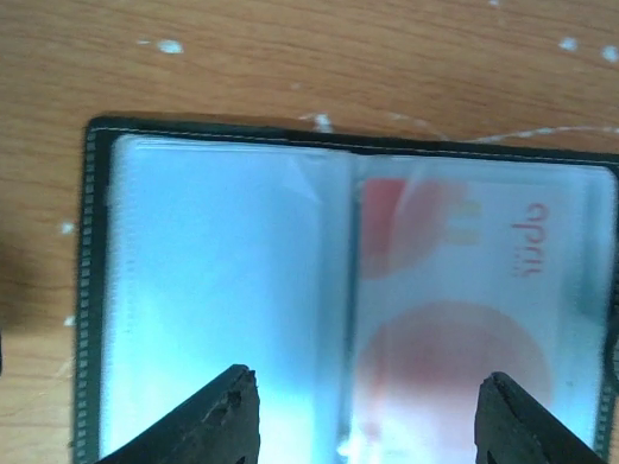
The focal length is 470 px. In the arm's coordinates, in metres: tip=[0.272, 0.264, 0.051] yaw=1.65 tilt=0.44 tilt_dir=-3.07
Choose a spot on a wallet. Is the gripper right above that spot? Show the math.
Wallet: pixel (381, 273)
Where the gripper would land: (374, 345)
Gap right in the picture ≈ 0.003 m
Gap up in the picture ≈ 0.020 m
Picture right, in the arm's axes = (cos(yaw), sin(yaw)) = (cos(1.65), sin(1.65)) = (-0.079, 0.997)
Picture up, in the arm's axes = (-sin(yaw), cos(yaw)) = (-0.997, -0.079)
Move = gap right · picture right + gap up · picture up = 0.003 · (-0.079, 0.997) + 0.020 · (-0.997, -0.079) = (-0.020, 0.001) m
Goal = tip + move = (0.272, 0.264) + (-0.020, 0.001) = (0.252, 0.265) m
Length of the move = √((-0.020)² + 0.001²) = 0.02002 m
Lined up (within 0.02 m)? 0.02002 ≥ 0.02, so no
